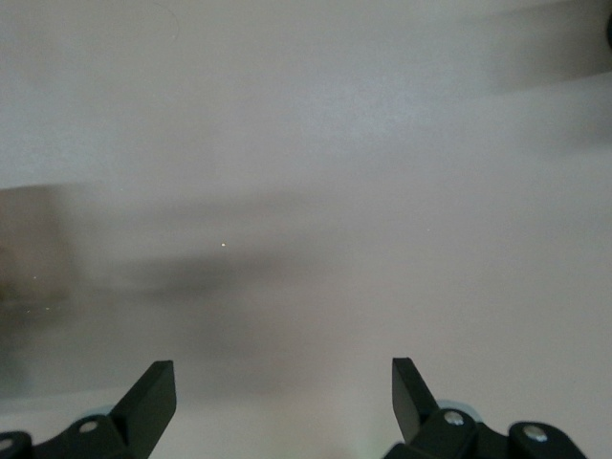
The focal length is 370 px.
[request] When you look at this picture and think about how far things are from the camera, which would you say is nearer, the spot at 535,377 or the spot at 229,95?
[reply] spot at 229,95
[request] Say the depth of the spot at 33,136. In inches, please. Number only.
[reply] 21.0
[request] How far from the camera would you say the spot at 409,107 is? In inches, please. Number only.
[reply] 20.1
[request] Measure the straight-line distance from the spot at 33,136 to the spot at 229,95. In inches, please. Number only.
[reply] 11.6
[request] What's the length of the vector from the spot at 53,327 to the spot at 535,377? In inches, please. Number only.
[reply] 31.2
